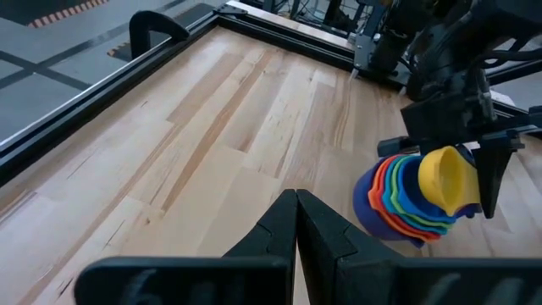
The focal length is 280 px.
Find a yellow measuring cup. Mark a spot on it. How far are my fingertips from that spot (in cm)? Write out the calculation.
Where the fingertips would meet: at (298, 202), depth ≈ 11.0 cm
Yellow measuring cup: at (446, 173), depth ≈ 24.4 cm
Forward = object depth - fingertip depth = 24.4 - 11.0 = 13.4 cm
Right of the fingertips ≈ 14.6 cm
Down from the fingertips ≈ -0.3 cm
Distance = √(forward² + right² + down²) = √(13.4² + 14.6² + (-0.3)²) = 19.8 cm
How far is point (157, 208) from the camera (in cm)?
26.4
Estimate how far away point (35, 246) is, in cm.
21.6
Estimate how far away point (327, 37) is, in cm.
66.2
